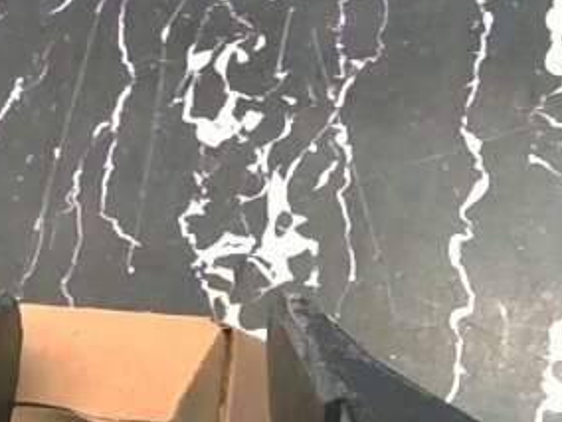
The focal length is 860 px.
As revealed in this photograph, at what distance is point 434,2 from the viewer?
31.0cm

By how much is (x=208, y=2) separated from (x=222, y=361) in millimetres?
214

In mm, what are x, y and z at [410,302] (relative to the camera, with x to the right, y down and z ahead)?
(41, 29, 283)

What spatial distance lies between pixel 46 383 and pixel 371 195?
0.171 m

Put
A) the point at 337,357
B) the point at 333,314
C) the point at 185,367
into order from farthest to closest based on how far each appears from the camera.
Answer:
the point at 333,314, the point at 185,367, the point at 337,357

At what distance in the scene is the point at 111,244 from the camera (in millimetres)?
314

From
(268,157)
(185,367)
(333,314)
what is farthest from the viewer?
(268,157)

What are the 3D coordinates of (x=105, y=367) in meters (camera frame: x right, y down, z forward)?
(-0.030, 0.027, 0.144)

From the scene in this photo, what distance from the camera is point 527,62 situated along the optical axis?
0.972 ft

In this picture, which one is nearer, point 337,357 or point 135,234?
point 337,357

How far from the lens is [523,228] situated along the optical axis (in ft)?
0.924

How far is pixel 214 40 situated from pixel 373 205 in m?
0.090

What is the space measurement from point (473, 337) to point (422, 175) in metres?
0.056

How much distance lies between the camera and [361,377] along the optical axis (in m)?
0.103

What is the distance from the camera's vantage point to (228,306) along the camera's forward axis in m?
0.297

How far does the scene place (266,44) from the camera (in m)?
0.321

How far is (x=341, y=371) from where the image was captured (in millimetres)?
104

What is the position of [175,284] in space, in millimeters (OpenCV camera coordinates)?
(-38, 26, 304)

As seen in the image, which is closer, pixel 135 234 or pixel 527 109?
pixel 527 109

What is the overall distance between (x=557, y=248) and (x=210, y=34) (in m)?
0.147

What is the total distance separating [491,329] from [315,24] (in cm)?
12.5

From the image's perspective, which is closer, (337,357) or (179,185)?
(337,357)

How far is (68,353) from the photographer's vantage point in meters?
0.149
